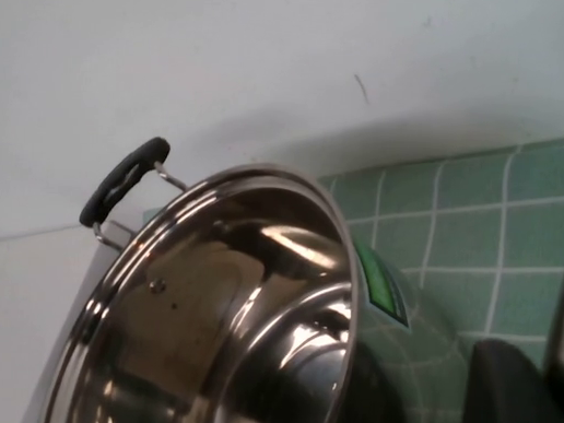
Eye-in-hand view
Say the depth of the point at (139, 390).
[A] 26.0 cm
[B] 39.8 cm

[B] 39.8 cm

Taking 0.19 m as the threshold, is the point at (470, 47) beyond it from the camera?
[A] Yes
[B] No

[A] Yes

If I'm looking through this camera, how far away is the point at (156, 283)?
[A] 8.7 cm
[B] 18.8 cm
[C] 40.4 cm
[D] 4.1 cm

[C] 40.4 cm

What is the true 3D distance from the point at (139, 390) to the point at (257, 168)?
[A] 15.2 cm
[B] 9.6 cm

[A] 15.2 cm

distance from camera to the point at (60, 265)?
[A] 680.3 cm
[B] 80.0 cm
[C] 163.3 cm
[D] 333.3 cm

[B] 80.0 cm

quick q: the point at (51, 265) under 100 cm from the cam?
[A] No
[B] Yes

[B] Yes

